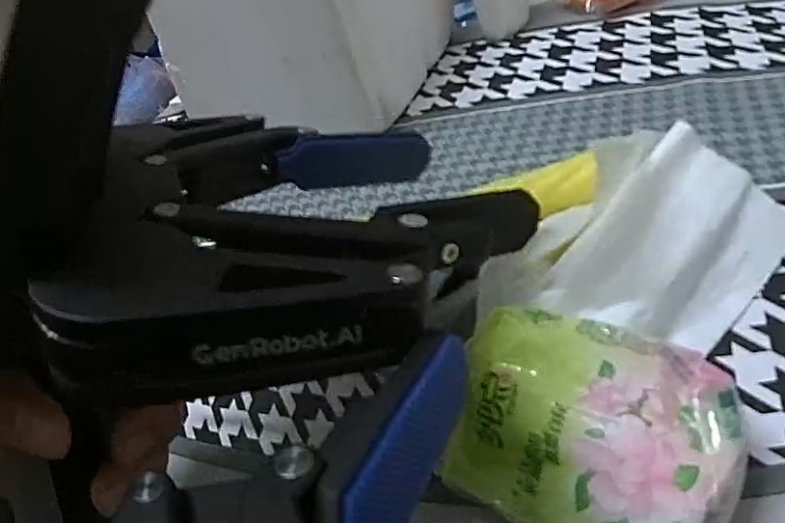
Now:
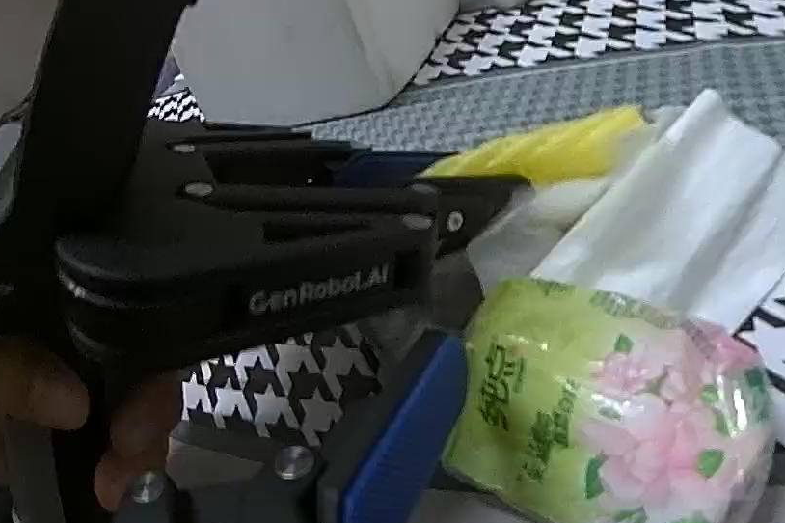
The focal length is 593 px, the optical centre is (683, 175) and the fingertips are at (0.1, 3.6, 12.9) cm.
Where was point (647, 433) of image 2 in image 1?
[629, 451]
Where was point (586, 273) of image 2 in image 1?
[572, 302]
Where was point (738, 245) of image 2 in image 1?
[710, 273]
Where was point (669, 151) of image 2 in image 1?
[646, 182]
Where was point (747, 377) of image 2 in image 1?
[720, 399]
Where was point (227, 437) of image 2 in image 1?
[231, 452]
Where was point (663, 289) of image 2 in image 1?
[643, 316]
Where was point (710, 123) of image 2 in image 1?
[683, 154]
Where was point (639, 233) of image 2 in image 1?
[620, 262]
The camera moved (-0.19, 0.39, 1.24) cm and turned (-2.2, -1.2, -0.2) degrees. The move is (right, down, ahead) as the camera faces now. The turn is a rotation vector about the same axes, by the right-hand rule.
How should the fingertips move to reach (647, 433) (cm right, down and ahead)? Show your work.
Match in image 1: (629, 451)
Lens distortion: too large to triangulate
Depth ≈ 11.0 cm
Right of the camera ≈ -0.7 cm
Down from the camera ≈ 5.1 cm
Offset = (right, down, depth) − fingertips = (-0.7, 5.1, 11.0) − (0.1, 3.6, 12.9) = (-0.8, 1.5, -1.9) cm
Between the fingers? yes
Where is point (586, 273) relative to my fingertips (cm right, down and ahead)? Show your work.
Match in image 1: (572, 302)
Lens distortion: small
Corrected for the turn = (572, 302) rotated by (2.2, 1.2, 0.2) degrees = (585, 278)
Parallax in y = 278 − 273 = 5 px, too small to triangulate
Depth ≈ 16.2 cm
Right of the camera = (x − centre x) × depth / focal length = (586 − 683) × 16.2 / 593 = -2.6 cm
Down from the camera = (y − centre y) × depth / focal length = (273 − 175) × 16.2 / 593 = 2.7 cm
Offset = (right, down, depth) − fingertips = (-2.6, 2.7, 16.2) − (0.1, 3.6, 12.9) = (-2.7, -0.9, 3.3) cm
Between the fingers? no
